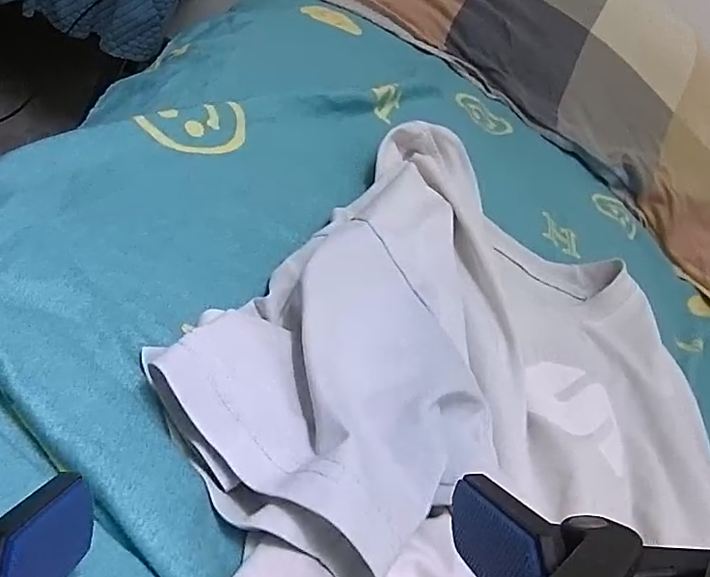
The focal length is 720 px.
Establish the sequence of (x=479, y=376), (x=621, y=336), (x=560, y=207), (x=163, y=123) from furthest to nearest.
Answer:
(x=560, y=207), (x=621, y=336), (x=163, y=123), (x=479, y=376)

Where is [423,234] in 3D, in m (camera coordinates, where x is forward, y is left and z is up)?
(0.414, -0.039, 0.031)

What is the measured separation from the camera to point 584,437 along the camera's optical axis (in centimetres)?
37.4

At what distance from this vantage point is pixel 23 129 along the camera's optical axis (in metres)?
0.97

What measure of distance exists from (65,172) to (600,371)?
1.154 ft

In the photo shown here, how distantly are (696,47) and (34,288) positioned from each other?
1.07 meters

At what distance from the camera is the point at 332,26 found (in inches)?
28.02

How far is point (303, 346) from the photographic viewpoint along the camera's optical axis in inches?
11.08

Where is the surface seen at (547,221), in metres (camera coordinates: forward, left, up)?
(0.654, -0.180, 0.063)

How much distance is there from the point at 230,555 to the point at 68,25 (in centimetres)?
81.5

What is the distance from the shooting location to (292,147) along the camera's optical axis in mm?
473

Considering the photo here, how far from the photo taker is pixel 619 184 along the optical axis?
2.949 ft

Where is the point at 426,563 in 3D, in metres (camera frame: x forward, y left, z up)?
(0.258, -0.029, -0.103)

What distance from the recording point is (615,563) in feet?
0.29

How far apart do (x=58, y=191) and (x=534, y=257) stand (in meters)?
0.37

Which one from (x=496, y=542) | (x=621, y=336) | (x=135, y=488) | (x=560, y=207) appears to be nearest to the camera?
(x=496, y=542)

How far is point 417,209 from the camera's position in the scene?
0.44m

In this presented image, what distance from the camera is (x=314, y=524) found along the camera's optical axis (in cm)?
23.1

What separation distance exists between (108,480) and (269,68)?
41.3 cm

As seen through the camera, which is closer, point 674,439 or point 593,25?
point 674,439

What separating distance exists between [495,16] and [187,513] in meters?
0.81

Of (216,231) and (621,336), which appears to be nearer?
(216,231)

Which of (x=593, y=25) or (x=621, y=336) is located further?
(x=593, y=25)
